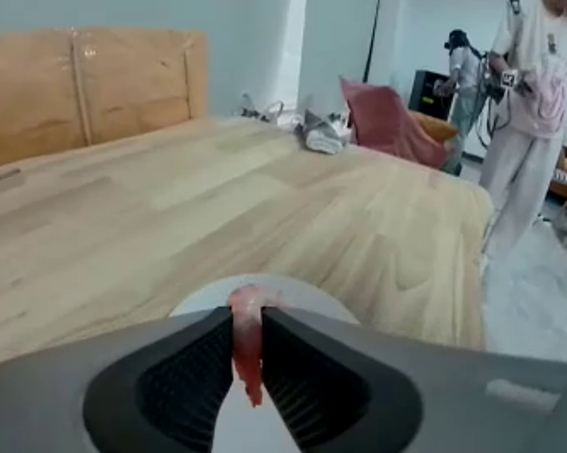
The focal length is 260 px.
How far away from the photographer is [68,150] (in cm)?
45.5

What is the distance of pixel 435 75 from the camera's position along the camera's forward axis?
2.72 meters

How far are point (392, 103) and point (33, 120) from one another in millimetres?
1470

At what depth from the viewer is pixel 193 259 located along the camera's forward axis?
0.25 m

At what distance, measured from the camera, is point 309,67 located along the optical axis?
5.453ft

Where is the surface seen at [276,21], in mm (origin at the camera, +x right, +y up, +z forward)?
(-14, 1183, 1205)

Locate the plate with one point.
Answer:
[268,440]

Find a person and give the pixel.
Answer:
[537,120]

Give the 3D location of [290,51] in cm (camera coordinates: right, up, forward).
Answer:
(6.6, 111.9, 142.6)

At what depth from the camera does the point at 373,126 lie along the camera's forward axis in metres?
1.43

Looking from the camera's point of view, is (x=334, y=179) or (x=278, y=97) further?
(x=278, y=97)

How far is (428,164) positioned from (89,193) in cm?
163.1

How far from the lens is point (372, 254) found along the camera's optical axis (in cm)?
29.1

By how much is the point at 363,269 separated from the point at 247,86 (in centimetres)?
131.9

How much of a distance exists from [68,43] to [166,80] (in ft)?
0.92

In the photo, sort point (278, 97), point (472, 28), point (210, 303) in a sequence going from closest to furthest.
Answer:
1. point (210, 303)
2. point (278, 97)
3. point (472, 28)

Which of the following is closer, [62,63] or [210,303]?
[210,303]

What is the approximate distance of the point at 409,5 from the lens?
245.6 cm

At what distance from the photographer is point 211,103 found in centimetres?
110.9
